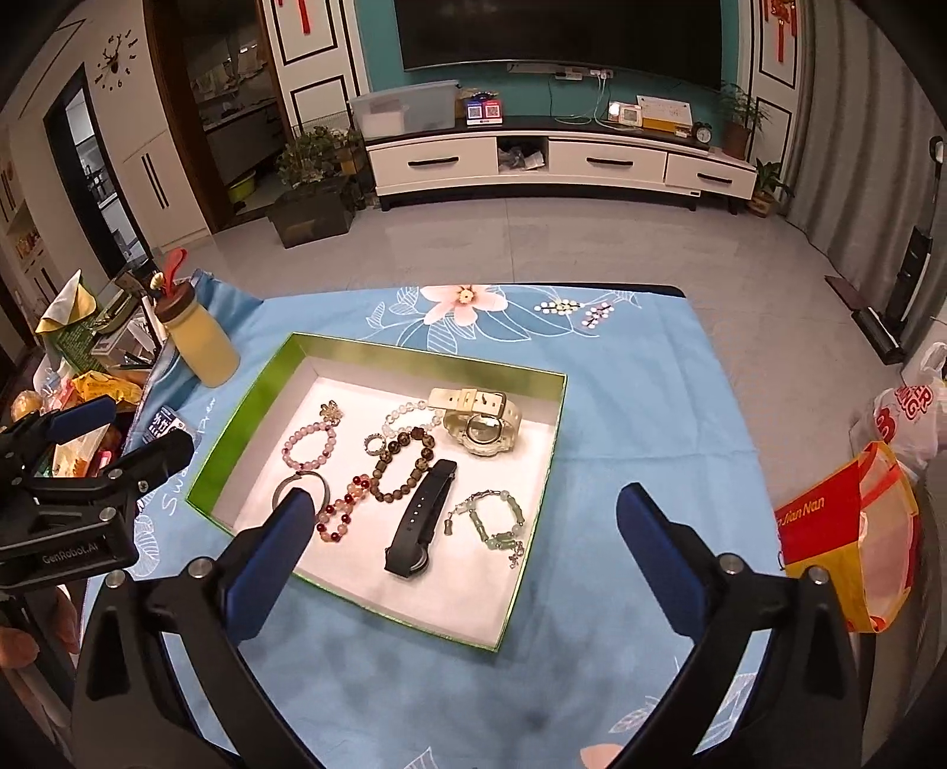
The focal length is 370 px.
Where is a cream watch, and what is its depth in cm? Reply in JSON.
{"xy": [481, 428], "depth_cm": 31.4}
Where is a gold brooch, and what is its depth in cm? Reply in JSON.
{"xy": [330, 412], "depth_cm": 35.1}
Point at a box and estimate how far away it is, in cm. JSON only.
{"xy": [412, 107], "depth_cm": 126.2}
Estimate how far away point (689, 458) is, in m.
0.29
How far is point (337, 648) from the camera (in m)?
0.22
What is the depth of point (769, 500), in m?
0.25
